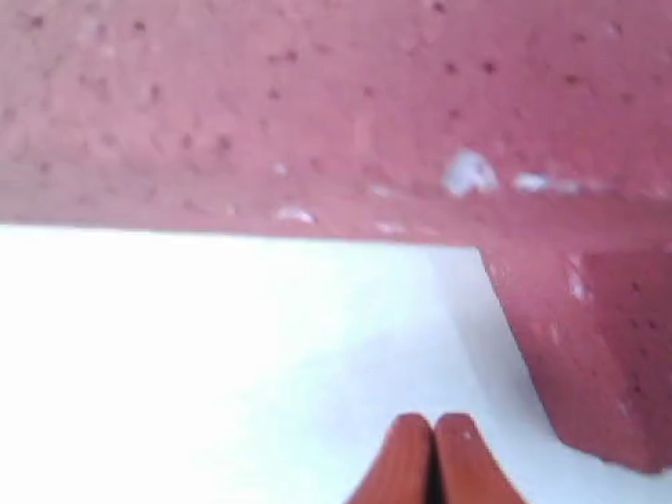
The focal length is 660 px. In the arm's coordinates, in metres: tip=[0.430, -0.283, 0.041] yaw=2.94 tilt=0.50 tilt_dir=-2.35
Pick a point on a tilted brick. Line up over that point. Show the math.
Tilted brick: at (428, 108)
Where the gripper would land: (375, 425)
Gap right in the image ~ -0.015 m, ignoring height (the point only appears right of the landing spot because of the viewpoint)
Gap up in the image ~ 0.050 m
Image right, in the arm's axes = (cos(yaw), sin(yaw)) = (cos(2.94), sin(2.94)) = (-0.980, 0.200)
Image up, in the arm's axes = (-sin(yaw), cos(yaw)) = (-0.200, -0.980)
Move = gap right * image right + gap up * image up = -0.015 * (-0.980, 0.200) + 0.050 * (-0.200, -0.980) = (0.005, -0.052) m
Goal = tip + move = (0.430, -0.283) + (0.005, -0.052) = (0.435, -0.335) m
Distance to move = sqrt(0.005**2 + (-0.052)**2) = 0.052 m
Lined up before moving (within 0.02 m)? 0.052 >= 0.02, so no
